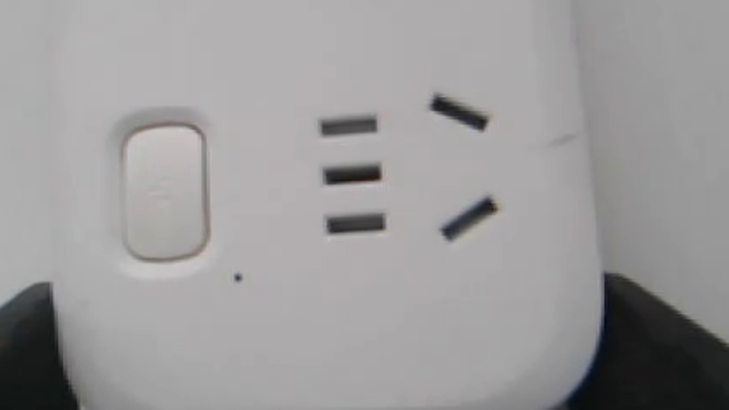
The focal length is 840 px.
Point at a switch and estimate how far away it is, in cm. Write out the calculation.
Location: (164, 154)
Edge pixels: (164, 127), (167, 260)
Size in pixels = √((167 - 164)² + (260 - 127)²) = 133 px
True size ≈ 1.7 cm
Distance from the camera = focal length × true size / size in pixels = 840 × 1.7 / 133 = 10.7 cm
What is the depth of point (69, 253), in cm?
10.6
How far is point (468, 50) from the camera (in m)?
0.104
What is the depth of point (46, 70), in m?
0.147
